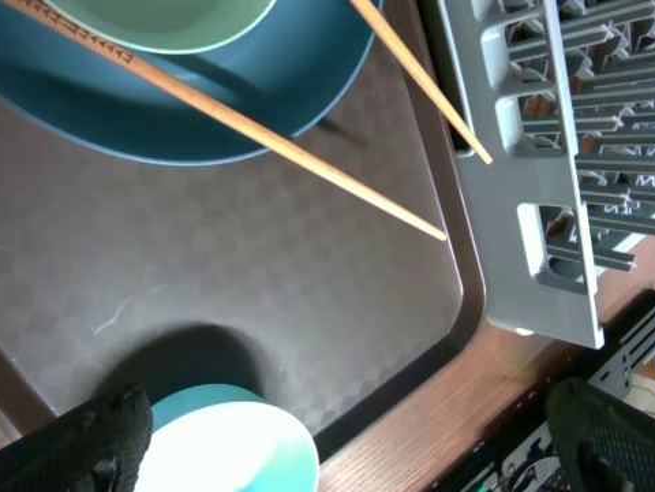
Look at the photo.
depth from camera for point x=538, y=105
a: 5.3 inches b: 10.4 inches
b: 10.4 inches
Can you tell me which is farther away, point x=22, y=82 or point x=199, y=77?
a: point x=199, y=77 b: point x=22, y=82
a: point x=199, y=77
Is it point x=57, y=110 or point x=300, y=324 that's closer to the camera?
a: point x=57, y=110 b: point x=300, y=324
a: point x=57, y=110
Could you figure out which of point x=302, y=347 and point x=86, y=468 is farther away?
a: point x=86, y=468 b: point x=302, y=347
b: point x=302, y=347
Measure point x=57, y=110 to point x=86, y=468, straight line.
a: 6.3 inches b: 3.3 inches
a: 6.3 inches
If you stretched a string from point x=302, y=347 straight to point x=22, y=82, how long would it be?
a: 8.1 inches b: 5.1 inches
a: 8.1 inches
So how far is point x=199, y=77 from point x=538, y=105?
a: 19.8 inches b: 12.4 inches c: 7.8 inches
c: 7.8 inches
